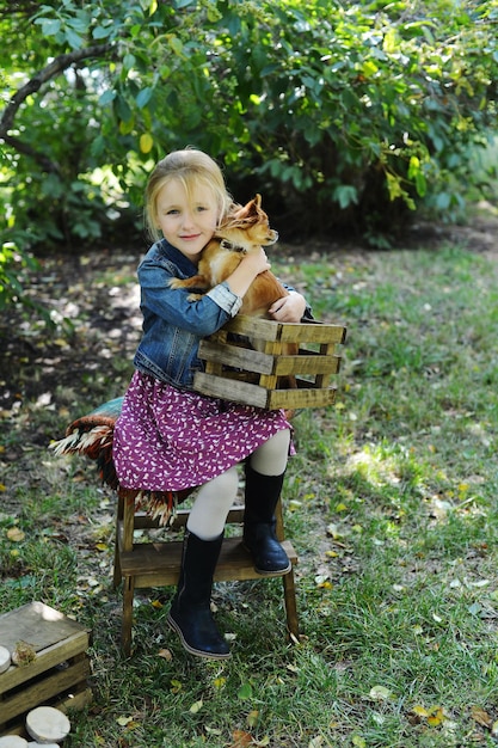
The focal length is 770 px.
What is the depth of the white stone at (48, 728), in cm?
202.9
